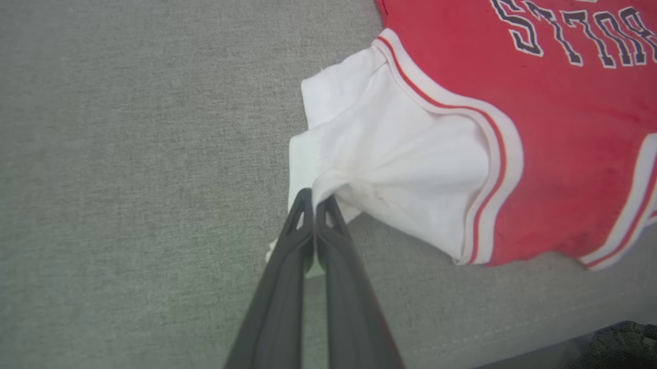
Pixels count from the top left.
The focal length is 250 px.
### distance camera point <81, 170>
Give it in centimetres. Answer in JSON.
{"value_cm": 13}

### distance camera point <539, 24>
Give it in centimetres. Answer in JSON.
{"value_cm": 18}

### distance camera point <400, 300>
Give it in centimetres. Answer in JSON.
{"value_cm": 13}

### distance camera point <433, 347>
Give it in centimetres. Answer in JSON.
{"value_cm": 12}

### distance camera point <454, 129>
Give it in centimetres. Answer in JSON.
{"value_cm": 13}

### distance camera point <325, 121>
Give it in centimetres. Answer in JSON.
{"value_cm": 14}

